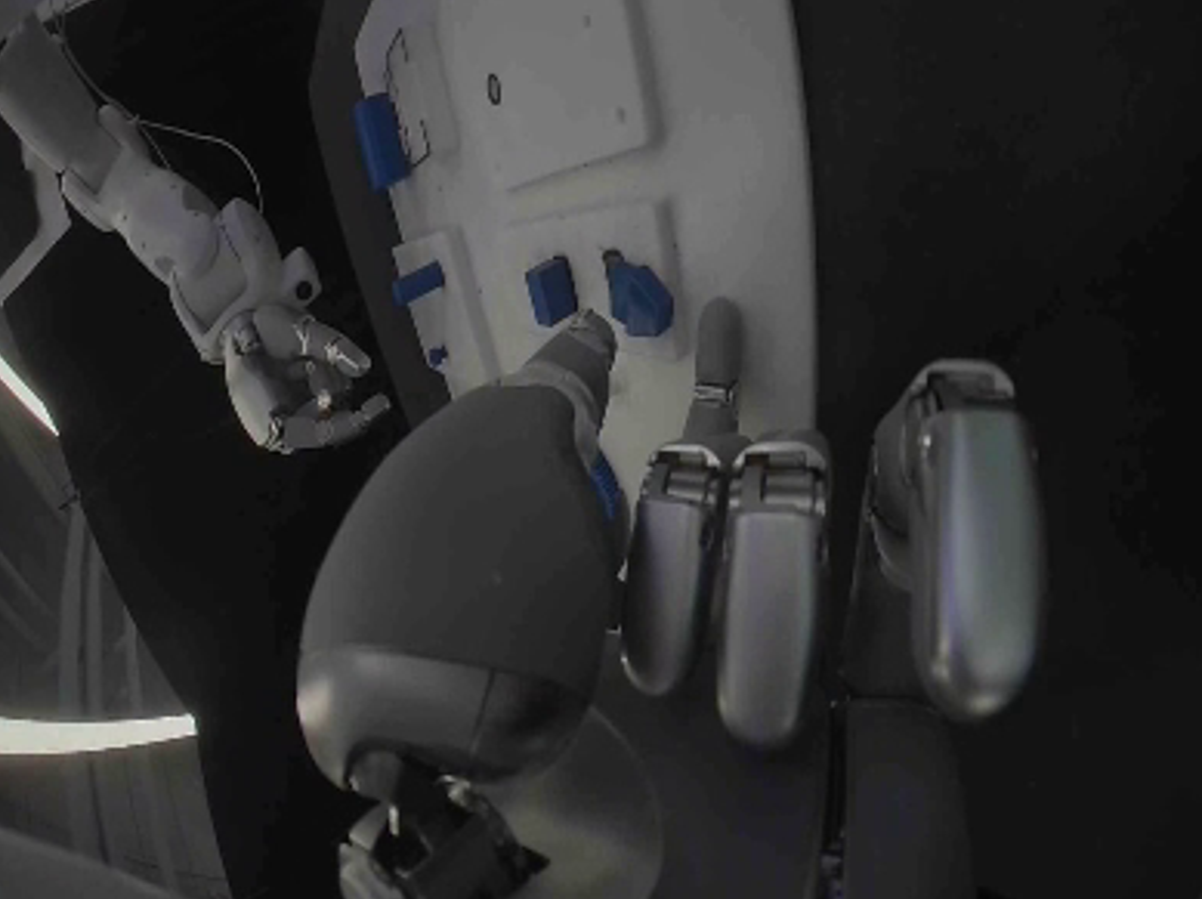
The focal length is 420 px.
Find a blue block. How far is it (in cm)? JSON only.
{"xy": [378, 131], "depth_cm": 26.4}
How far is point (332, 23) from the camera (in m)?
0.344
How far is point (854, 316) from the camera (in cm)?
11.8
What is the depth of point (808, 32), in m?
0.093
